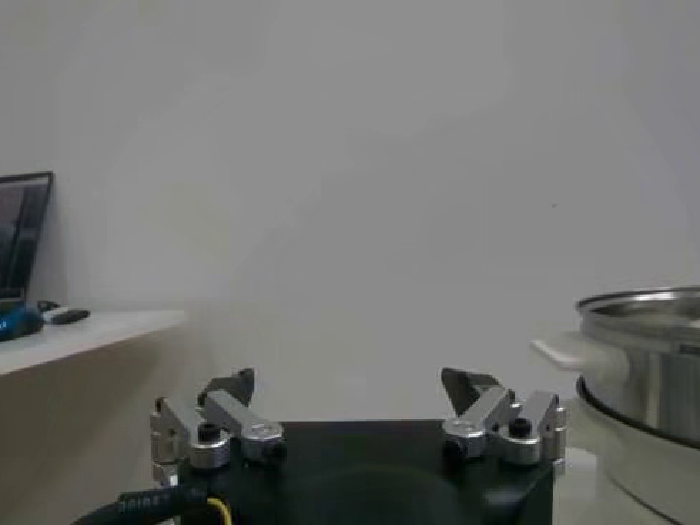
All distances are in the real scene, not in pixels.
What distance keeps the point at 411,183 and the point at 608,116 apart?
264 millimetres

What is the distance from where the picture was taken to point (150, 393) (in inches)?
28.04

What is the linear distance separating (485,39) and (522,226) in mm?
255

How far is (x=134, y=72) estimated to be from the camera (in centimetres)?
70.2

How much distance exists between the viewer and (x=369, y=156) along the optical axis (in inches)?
26.01

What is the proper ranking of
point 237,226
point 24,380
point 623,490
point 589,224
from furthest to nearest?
point 24,380, point 237,226, point 589,224, point 623,490

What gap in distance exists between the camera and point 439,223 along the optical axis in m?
0.65

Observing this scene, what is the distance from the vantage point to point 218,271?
0.69 m

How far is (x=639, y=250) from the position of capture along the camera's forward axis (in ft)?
2.04

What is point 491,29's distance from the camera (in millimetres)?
637

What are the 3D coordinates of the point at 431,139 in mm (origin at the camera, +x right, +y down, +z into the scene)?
(110, -168, 650)

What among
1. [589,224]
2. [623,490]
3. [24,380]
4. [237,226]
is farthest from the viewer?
[24,380]

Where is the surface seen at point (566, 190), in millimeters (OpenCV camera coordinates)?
(284, -94, 631)

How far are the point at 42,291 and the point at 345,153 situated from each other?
1.761ft

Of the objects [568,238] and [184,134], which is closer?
[568,238]

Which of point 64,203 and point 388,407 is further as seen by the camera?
point 64,203

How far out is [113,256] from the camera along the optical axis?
71.3 cm

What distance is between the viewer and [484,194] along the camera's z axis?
2.111ft

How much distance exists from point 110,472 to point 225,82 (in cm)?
64.0

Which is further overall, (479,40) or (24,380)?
(24,380)

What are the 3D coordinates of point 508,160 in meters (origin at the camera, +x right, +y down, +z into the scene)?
(0.211, -0.136, 0.638)

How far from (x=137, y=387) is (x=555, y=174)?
0.69m

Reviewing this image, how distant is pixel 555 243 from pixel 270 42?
1.602 feet
